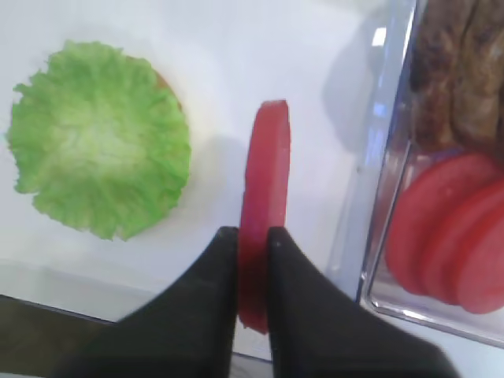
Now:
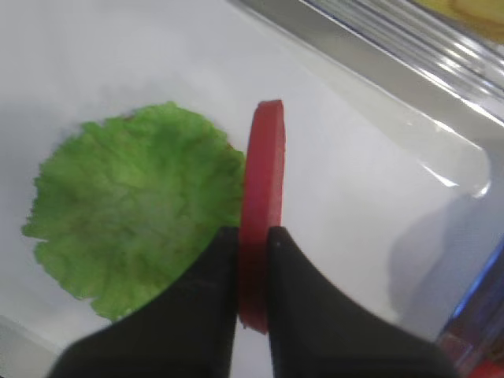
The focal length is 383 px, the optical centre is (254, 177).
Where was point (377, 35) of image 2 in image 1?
out of view
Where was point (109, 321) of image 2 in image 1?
[119, 244]
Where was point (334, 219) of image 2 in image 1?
[261, 88]
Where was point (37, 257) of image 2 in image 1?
[38, 208]
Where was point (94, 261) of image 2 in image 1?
[78, 196]
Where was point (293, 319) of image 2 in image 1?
on the gripper
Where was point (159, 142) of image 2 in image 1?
[79, 80]
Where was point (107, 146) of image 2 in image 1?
[43, 100]
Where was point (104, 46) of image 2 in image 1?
[19, 23]
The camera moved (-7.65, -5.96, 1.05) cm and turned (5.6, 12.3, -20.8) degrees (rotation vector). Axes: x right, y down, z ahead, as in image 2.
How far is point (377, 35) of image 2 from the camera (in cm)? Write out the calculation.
Match in image 1: out of view, so can't triangulate
Depth by eye ≈ 20.6 cm
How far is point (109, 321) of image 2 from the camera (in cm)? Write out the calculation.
Match in image 1: (119, 244)
Lens distortion: small
Corrected for the turn = (119, 244) rotated by (-5.6, -12.3, 20.8) degrees = (-9, 217)
Parallax in x = -9 − 109 = -118 px
Pixels from centre = -9 − 254 = -263 px
Depth = (focal length × move right − pixels from centre × move ahead) ÷ parallax = (383 × (-7.65) − (-263) × 1.05) ÷ (-118) = (-2929.95 − (-276.15)) ÷ (-118) = -2653.8 ÷ (-118) = 22.5 cm
